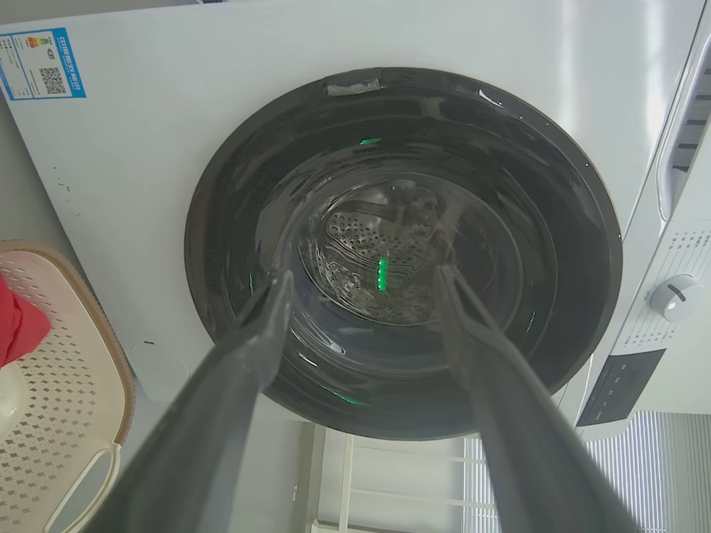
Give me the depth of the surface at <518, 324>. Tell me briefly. The camera is 43.8 cm from the surface at <518, 324>.
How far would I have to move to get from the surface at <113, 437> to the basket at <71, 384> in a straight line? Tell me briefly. roughly 8.9 cm
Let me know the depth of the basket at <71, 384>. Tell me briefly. The basket at <71, 384> sits about 47.9 cm away.
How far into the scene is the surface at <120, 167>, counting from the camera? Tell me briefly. Depth: 45.4 cm.
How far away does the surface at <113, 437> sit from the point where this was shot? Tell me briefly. It's about 48.4 cm away.
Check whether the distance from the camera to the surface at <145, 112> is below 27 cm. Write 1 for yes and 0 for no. 0
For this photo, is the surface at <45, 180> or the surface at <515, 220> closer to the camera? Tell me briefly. Going with the surface at <515, 220>.
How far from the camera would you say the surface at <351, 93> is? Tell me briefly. It's roughly 32.8 cm from the lens.
